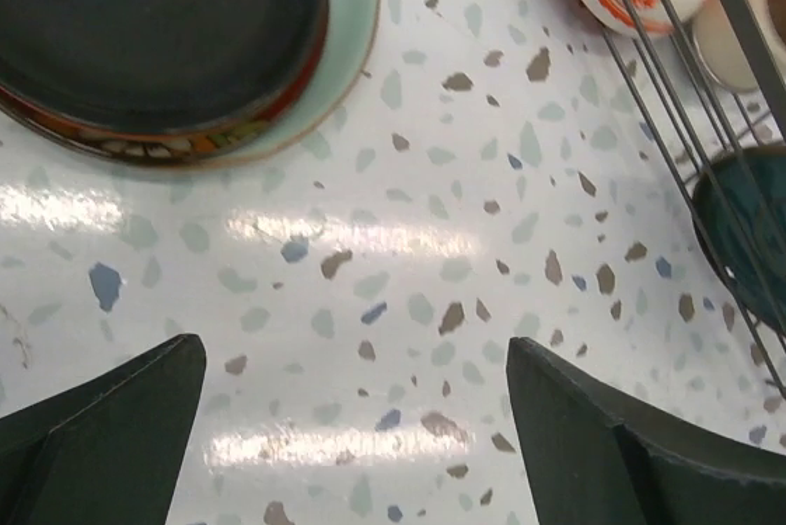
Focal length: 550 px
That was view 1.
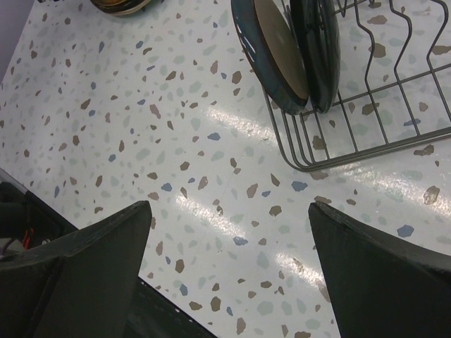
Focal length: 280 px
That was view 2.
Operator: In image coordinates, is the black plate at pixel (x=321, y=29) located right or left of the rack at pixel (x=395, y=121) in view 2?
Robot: left
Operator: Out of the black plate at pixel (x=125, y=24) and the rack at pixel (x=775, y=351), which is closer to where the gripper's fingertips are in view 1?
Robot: the black plate
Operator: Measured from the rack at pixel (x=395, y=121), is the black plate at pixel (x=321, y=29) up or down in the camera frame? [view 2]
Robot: up
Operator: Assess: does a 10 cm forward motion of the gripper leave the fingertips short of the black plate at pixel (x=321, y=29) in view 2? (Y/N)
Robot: Y
